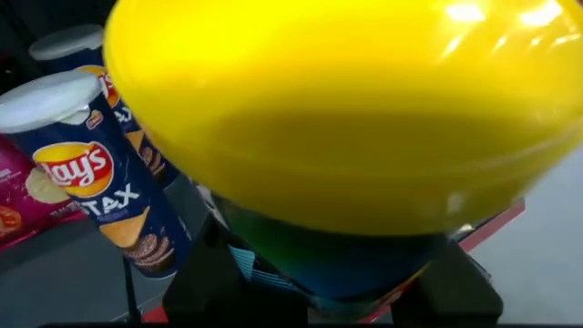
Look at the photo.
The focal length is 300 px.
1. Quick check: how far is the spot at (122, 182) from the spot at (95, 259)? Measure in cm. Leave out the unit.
18.4
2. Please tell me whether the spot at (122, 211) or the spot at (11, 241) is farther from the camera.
spot at (11, 241)
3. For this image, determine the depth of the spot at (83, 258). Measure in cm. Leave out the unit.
34.7
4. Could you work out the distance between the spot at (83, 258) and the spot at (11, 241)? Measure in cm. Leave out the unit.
11.5
